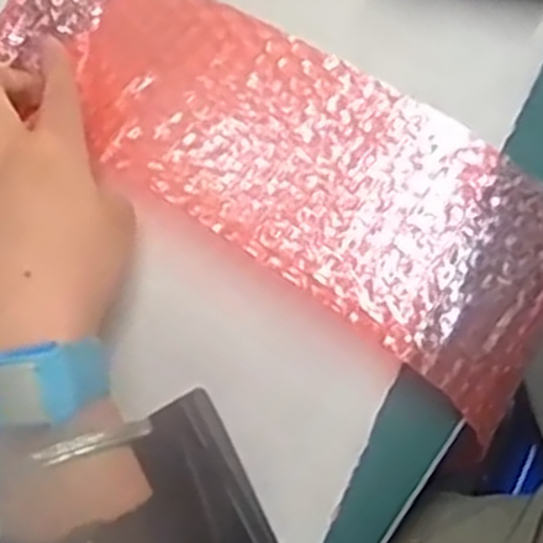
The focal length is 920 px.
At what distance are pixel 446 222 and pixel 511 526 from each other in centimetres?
31.1

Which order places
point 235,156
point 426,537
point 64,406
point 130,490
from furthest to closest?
point 426,537, point 235,156, point 130,490, point 64,406

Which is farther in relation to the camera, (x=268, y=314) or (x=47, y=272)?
(x=268, y=314)

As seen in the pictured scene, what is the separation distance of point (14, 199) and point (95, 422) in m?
0.08

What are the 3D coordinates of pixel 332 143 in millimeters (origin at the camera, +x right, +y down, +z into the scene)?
(25, -52, 373)

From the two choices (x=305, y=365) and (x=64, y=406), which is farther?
(x=305, y=365)

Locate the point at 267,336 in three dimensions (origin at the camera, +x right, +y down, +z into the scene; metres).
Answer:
(-0.002, 0.025, 0.361)

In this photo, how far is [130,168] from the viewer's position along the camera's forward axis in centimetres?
35.8

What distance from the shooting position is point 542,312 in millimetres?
368

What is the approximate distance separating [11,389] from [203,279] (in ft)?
0.39

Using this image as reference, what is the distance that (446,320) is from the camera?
349 mm

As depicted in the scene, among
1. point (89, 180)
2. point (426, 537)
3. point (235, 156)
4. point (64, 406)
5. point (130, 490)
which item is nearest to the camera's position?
point (64, 406)

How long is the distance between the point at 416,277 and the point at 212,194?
85 mm

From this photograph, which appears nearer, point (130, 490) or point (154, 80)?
point (130, 490)

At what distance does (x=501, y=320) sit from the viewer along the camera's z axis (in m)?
0.36

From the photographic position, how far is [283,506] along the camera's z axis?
356mm

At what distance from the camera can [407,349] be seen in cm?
34.4

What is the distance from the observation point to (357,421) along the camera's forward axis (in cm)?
35.8

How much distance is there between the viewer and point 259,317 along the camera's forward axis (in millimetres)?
361

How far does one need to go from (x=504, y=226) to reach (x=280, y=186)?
0.297 ft

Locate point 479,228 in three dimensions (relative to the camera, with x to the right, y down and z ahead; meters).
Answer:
(0.082, -0.017, 0.363)

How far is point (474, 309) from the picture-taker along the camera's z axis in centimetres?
35.3

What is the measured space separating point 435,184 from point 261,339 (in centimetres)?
9.3
